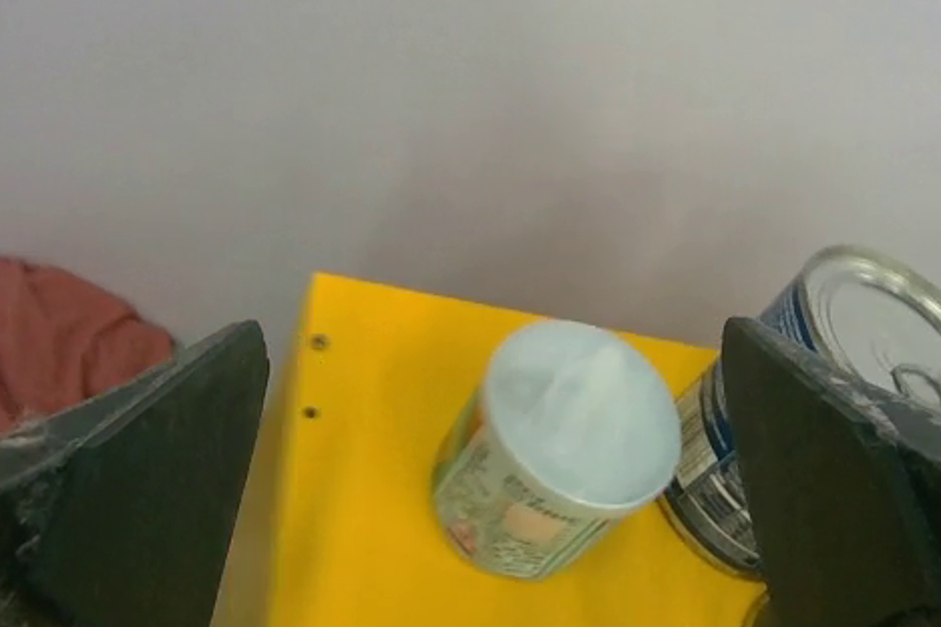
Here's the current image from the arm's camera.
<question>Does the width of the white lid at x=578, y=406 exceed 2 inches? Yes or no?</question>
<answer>Yes</answer>
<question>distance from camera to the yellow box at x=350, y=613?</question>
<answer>9.7 inches</answer>
